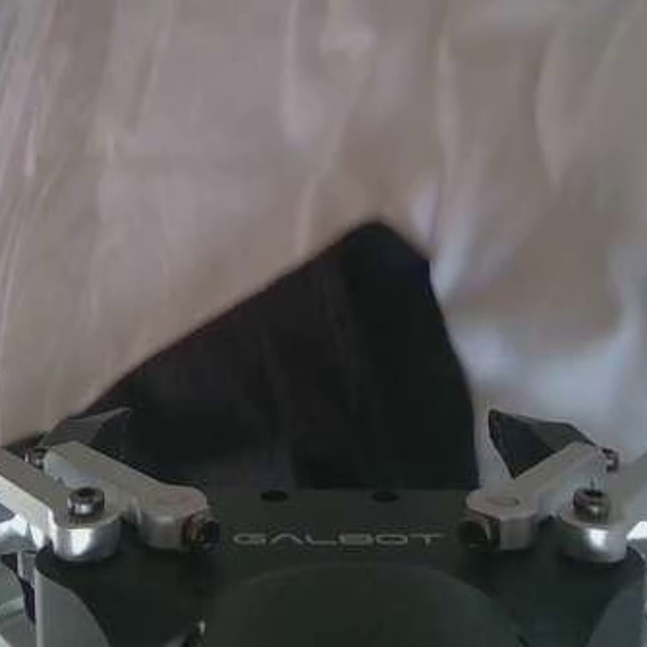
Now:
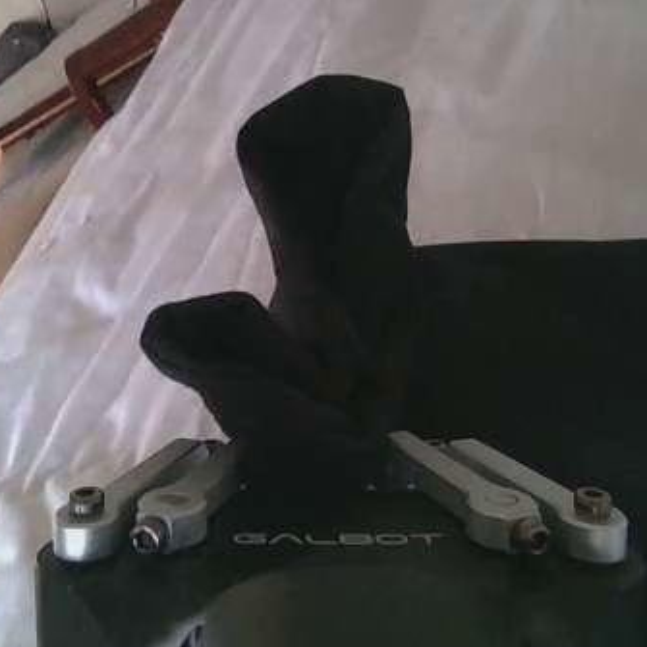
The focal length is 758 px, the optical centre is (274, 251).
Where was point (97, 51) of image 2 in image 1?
out of view
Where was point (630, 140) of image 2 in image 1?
[208, 146]
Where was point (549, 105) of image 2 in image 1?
[166, 128]
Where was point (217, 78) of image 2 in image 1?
out of view
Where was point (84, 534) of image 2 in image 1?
on the gripper
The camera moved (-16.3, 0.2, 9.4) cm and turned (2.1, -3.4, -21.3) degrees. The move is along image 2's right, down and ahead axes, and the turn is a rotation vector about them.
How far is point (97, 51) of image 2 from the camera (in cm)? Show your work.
Same point in image 1: out of view, so can't triangulate
Estimated depth ≈ 168.2 cm
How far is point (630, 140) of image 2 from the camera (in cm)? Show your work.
Same point in image 1: (208, 146)
Lens distortion: small
With the camera's turn undone = (208, 146) rotated by (-2.1, 3.4, 21.3) degrees = (290, 165)
Shift in x = 290 - 630 = -340 px
Pixels from centre = 290 - 274 = 16 px
Depth = (focal length × move right - pixels from centre × move ahead) / shift = (758 × (-16.3) - 16 × 9.4) / (-340) = (-12355.4 - 150.4) / (-340) = -12505.8 / (-340) = 36.8 cm
